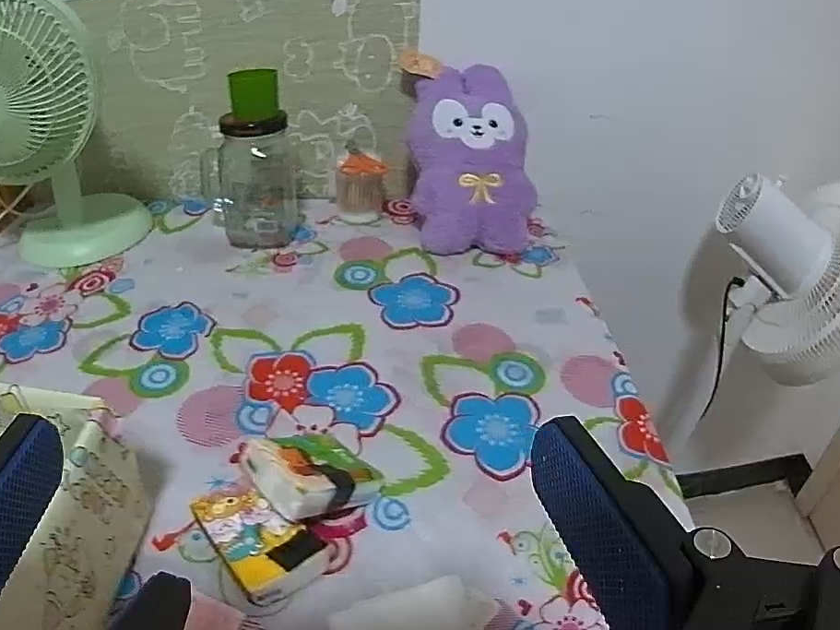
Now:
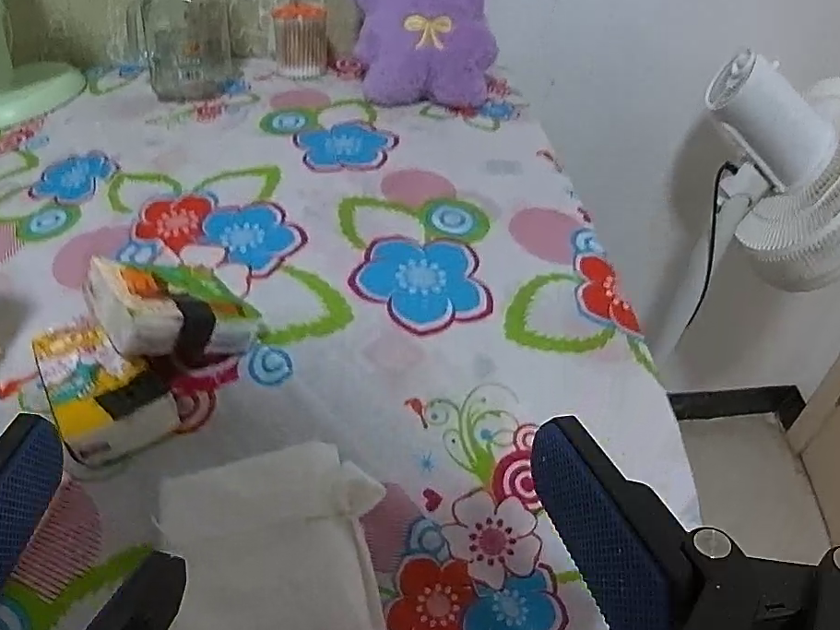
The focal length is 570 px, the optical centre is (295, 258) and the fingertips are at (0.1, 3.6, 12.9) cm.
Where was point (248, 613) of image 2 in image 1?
out of view
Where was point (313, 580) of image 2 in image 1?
out of view
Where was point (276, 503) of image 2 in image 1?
[422, 623]
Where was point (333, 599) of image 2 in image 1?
out of view
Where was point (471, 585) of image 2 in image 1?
out of view
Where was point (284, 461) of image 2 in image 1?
[425, 593]
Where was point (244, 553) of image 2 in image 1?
out of view
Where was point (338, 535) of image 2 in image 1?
out of view
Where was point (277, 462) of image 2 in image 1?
[419, 594]
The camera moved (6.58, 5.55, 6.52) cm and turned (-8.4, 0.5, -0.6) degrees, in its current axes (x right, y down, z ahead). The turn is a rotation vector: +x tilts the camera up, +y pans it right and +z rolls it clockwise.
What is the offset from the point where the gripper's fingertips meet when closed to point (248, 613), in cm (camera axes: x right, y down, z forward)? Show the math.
In image 1: out of view, so can't triangulate
Depth ≈ 15.8 cm
Right of the camera ≈ -1.5 cm
Down from the camera ≈ 11.5 cm
From the fingertips = (right, down, depth) − fingertips = (-1.5, 11.5, 15.8) − (0.1, 3.6, 12.9) = (-1.6, 7.9, 2.9) cm
Would the fingertips close on that exact spot? no
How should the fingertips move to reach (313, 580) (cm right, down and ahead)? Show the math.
In image 1: out of view, so can't triangulate
Depth ≈ 16.4 cm
Right of the camera ≈ 0.6 cm
Down from the camera ≈ 10.5 cm
From the fingertips = (right, down, depth) − fingertips = (0.6, 10.5, 16.4) − (0.1, 3.6, 12.9) = (0.5, 6.9, 3.5) cm
Would the fingertips close on that exact spot? no
